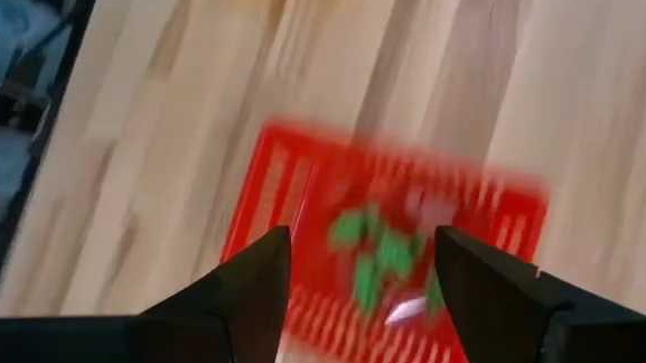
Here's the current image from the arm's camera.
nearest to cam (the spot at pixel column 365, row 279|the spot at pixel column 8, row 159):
the spot at pixel column 365, row 279
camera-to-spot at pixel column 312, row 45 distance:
27.4 centimeters
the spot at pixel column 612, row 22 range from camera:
20.1 centimeters
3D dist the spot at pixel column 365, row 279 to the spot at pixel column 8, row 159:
37.8 centimeters
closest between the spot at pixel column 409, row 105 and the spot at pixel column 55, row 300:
the spot at pixel column 409, row 105
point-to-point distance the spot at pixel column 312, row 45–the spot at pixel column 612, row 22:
19.0 centimeters
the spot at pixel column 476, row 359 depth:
8.1 centimeters
